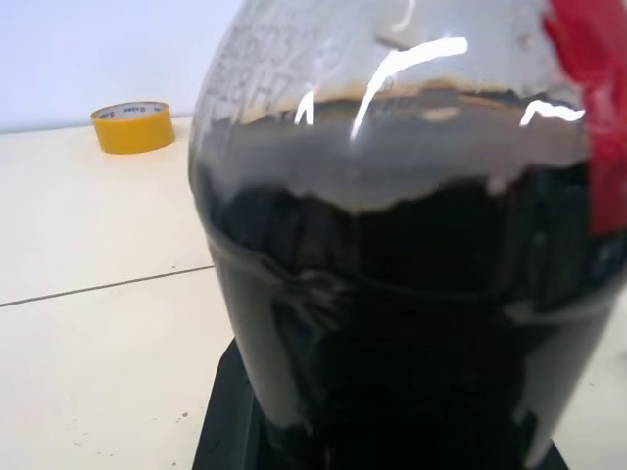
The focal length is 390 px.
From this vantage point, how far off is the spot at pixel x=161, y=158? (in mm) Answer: 402 mm
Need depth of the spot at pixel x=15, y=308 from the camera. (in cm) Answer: 20.5 cm
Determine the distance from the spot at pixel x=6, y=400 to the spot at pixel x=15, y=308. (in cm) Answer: 6.8 cm
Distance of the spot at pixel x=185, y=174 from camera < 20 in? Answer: yes
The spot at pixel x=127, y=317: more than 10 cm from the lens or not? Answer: yes
